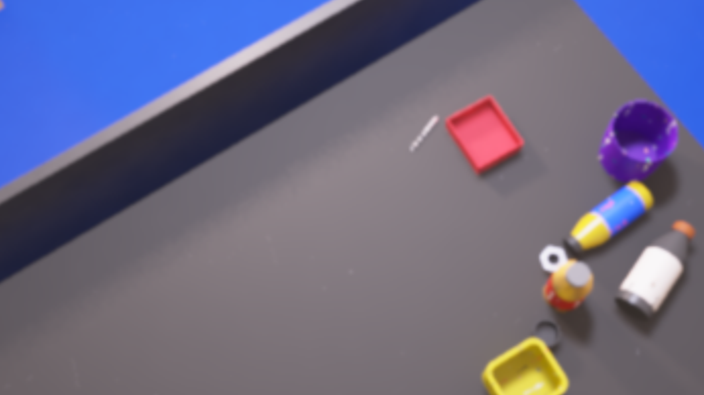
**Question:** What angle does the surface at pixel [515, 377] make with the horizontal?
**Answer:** 0 deg

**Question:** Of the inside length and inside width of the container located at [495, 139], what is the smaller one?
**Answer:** 0.075 metres

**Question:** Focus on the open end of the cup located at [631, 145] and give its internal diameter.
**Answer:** 0.090 metres

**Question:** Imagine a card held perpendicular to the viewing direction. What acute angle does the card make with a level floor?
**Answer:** 20 deg

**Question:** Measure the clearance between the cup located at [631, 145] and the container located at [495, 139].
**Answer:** 0.115 metres

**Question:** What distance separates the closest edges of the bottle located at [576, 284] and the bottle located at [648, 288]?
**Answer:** 0.042 metres

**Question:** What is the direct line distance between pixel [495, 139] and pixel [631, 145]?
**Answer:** 0.205 metres

